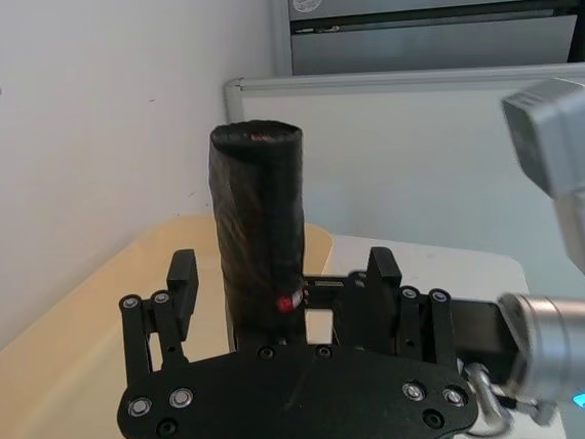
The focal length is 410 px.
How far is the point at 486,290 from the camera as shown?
2.150 ft

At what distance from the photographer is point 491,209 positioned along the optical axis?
2.630 feet

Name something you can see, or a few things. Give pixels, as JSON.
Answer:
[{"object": "garbage bag", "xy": [258, 212]}]

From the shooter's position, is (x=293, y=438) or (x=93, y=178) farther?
(x=93, y=178)

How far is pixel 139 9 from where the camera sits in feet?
1.773

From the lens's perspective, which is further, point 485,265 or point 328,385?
point 485,265

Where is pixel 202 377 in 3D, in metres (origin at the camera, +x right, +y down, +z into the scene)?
(-0.025, 0.044, 0.110)

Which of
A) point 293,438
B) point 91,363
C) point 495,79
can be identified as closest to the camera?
point 293,438

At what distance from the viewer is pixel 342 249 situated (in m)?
0.774

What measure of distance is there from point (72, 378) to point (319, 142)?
60.3 cm

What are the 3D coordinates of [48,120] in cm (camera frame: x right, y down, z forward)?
(-26.5, -10.8, 42.8)

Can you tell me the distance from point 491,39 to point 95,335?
0.977 meters

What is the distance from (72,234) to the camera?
0.484 m

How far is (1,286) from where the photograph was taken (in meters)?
0.397

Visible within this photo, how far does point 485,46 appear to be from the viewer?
0.924 meters

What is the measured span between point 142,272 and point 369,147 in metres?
0.494

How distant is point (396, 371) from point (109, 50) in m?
0.530

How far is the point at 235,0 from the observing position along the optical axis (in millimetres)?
807
